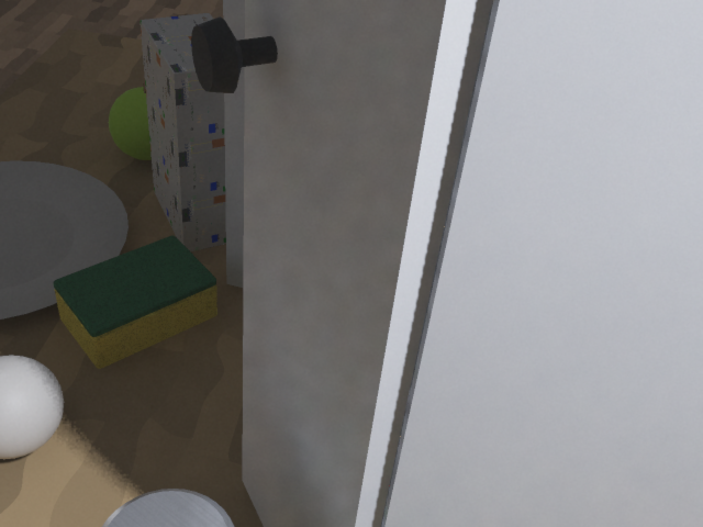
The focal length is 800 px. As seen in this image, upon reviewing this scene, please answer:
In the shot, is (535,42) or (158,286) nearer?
(535,42)

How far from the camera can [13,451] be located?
0.502 m

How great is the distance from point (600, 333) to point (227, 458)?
0.347 metres

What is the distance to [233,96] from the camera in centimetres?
55.7

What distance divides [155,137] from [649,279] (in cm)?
54.3

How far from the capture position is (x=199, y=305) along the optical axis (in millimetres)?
625

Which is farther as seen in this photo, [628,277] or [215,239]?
[215,239]

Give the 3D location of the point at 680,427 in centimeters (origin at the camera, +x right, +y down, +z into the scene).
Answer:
(11.9, 6.0, 28.9)

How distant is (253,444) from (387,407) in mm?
201

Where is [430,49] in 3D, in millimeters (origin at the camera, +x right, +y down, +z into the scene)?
(20, -55, 206)

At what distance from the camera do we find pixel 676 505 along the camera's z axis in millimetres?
319

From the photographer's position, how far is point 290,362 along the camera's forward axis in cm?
37.5

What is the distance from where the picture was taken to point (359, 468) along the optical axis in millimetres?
325

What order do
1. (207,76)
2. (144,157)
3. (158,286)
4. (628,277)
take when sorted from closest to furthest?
(628,277) → (207,76) → (158,286) → (144,157)

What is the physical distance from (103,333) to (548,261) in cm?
41.0

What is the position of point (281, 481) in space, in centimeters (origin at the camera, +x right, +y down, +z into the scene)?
(-3.8, 12.0, 43.9)

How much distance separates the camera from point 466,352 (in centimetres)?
27.4

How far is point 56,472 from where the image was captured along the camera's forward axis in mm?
525

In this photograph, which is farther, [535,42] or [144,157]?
[144,157]

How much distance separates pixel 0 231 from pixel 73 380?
19.1 centimetres

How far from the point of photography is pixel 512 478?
0.317 meters

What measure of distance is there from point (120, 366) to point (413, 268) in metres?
0.403

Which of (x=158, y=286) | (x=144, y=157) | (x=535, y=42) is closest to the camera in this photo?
(x=535, y=42)
